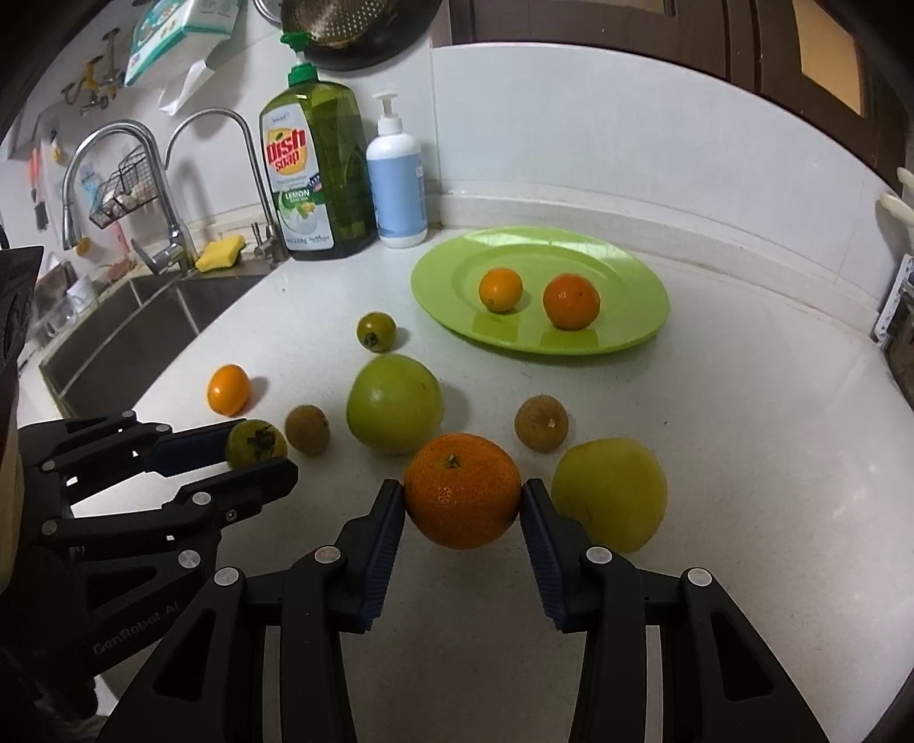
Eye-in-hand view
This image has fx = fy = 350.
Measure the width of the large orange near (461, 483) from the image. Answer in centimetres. 3.8 centimetres.
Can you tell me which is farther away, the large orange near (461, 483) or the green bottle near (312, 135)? The green bottle.
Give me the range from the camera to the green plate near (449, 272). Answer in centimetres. 30.1 centimetres.
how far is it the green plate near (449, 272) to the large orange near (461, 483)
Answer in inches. 9.4 inches.
